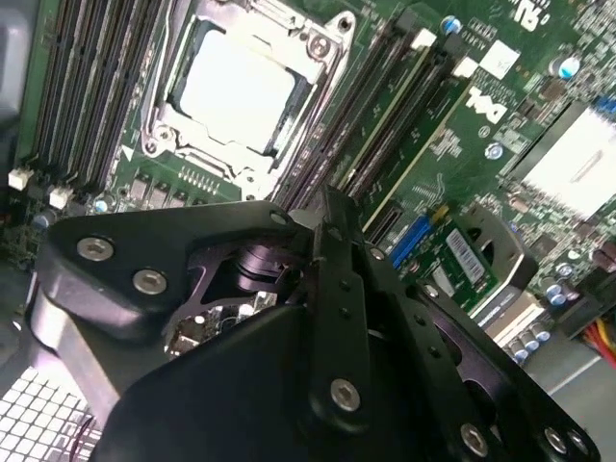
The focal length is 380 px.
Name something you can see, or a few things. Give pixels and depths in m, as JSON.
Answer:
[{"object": "silver processor chip", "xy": [236, 91], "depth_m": 0.170}]

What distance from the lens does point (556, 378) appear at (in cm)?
22.9

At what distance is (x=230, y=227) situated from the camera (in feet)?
0.33

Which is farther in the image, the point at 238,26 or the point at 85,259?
the point at 238,26

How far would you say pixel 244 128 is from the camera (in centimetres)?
17.8

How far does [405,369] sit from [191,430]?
0.05 meters

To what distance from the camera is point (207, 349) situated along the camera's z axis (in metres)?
0.07

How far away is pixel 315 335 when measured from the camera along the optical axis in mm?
75

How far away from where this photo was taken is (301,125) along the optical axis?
18.0 cm

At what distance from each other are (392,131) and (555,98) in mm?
74

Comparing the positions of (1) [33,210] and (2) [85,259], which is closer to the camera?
(2) [85,259]

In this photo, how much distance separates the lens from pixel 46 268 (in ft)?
0.23

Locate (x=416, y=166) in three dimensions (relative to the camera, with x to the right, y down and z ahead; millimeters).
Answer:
(55, -31, 192)

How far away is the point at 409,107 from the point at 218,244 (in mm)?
120

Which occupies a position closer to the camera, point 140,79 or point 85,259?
point 85,259

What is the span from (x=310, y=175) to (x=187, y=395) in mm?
146

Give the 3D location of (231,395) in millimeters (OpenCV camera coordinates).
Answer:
(-12, 28, 63)

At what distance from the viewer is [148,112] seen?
0.580 ft
